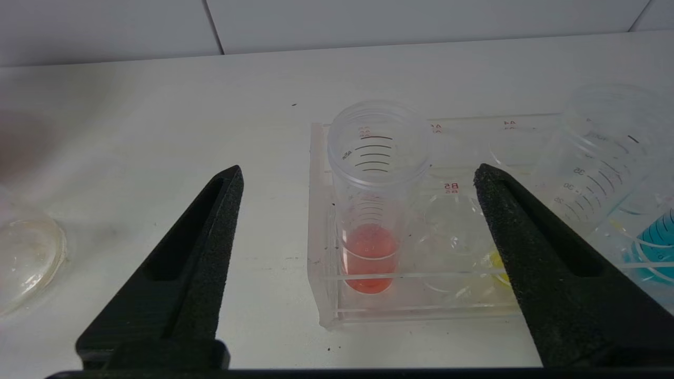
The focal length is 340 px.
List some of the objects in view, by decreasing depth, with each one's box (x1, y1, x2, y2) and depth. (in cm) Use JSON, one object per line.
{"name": "clear round container", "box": [0, 187, 66, 316], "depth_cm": 22.6}
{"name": "clear acrylic rack", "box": [308, 114, 674, 328], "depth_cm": 20.4}
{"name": "blue liquid", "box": [625, 209, 674, 285], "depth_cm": 16.0}

